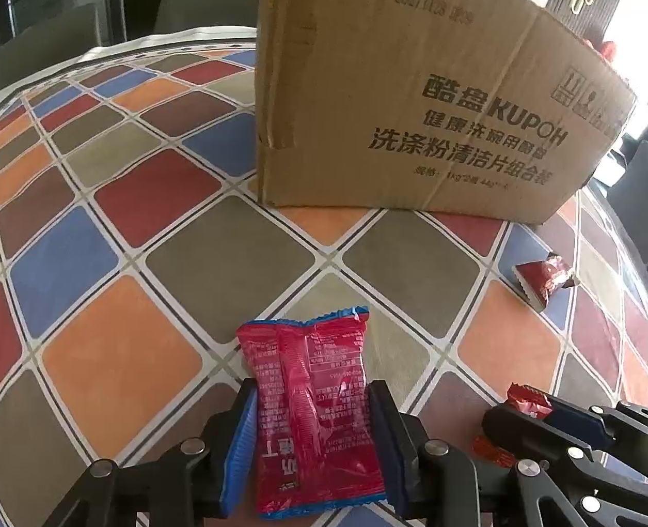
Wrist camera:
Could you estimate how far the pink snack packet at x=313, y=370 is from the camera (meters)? Roughly 0.109 meters.
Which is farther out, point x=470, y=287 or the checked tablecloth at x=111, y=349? Point x=470, y=287 is further away.
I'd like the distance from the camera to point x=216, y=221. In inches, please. Somewhere near 6.6 inches.
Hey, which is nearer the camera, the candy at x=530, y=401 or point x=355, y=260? Going with the candy at x=530, y=401.
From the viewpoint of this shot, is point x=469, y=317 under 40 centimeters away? Yep.
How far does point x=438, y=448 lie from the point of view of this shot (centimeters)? Estimated at 7.0 centimeters.
